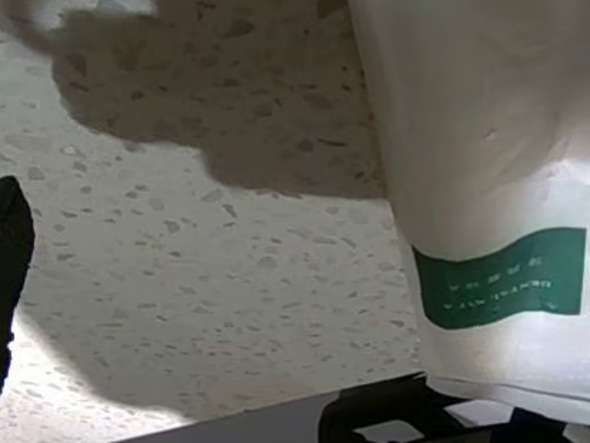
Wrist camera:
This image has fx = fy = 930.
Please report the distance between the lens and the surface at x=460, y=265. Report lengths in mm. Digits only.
145
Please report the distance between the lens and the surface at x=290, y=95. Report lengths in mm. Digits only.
136
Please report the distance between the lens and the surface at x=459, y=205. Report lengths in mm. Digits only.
130
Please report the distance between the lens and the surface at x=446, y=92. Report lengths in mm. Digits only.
110
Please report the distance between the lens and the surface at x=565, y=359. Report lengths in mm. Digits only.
181
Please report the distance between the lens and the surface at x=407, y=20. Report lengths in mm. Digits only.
103
